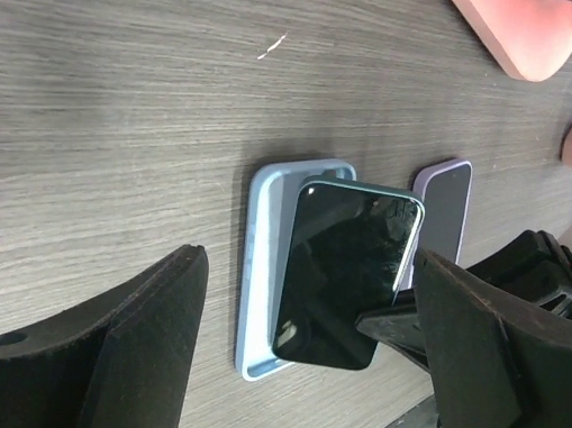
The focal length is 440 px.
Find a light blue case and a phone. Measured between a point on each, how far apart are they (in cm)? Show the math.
Light blue case: pixel (277, 185), depth: about 25.8 cm
Phone: pixel (356, 228), depth: about 25.5 cm
Gap across the image: about 5.2 cm
Depth gap = 25.8 - 25.5 = 0.3 cm
Distance = sqrt(gap across the image^2 + depth gap^2) = sqrt(5.2^2 + 0.3^2) = 5.2 cm
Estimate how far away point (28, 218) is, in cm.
18.4
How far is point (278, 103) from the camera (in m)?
0.252
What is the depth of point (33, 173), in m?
0.180
